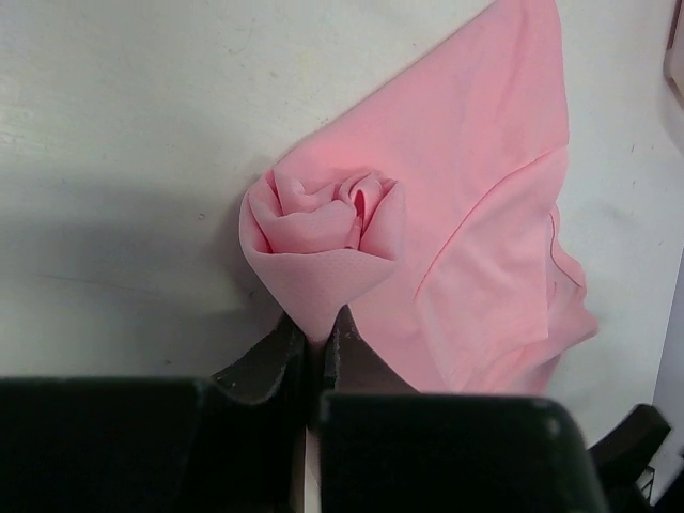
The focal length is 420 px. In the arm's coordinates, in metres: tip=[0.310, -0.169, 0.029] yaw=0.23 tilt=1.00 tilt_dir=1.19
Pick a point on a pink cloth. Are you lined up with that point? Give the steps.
Pink cloth: at (466, 296)
Going straight down, the gripper lands at: (293, 300)
Error right in the image ≈ 0.116 m
Error up in the image ≈ -0.013 m
Image right, in the arm's axes = (cos(yaw), sin(yaw)) = (cos(0.23), sin(0.23)) = (0.974, 0.228)
Image up, in the arm's axes = (-sin(yaw), cos(yaw)) = (-0.228, 0.974)
Move = error right × image right + error up × image up = 0.116 × (0.974, 0.228) + (-0.013) × (-0.228, 0.974) = (0.116, 0.014) m
Target = tip + move = (0.310, -0.169) + (0.116, 0.014) = (0.426, -0.155) m
Distance to move = √(0.116² + 0.014²) = 0.117 m
Lined up (within 0.02 m)? 0.117 ≥ 0.02, so no
